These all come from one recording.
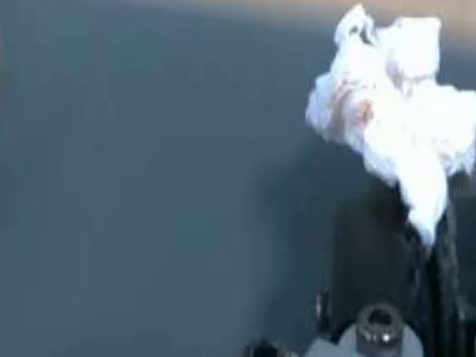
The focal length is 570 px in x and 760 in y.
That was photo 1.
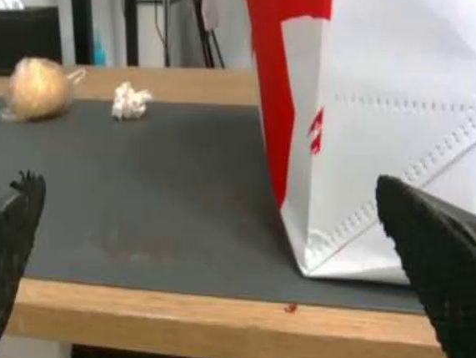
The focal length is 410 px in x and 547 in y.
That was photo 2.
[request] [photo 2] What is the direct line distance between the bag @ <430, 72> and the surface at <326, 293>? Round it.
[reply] Roughly 12 cm.
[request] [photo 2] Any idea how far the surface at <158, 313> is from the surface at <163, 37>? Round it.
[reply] Roughly 196 cm.
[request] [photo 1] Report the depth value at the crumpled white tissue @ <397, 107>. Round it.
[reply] 12 cm or so.
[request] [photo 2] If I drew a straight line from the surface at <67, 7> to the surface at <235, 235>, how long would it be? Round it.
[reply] Best guess: 104 cm.
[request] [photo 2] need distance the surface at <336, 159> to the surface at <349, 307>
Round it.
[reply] Looks like 7 cm.
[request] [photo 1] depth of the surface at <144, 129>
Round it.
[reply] Depth: 15 cm.
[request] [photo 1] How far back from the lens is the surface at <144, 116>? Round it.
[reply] Estimated at 15 cm.
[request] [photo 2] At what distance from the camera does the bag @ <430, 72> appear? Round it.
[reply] About 25 cm.
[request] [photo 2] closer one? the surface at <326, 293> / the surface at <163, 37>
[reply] That would be the surface at <326, 293>.
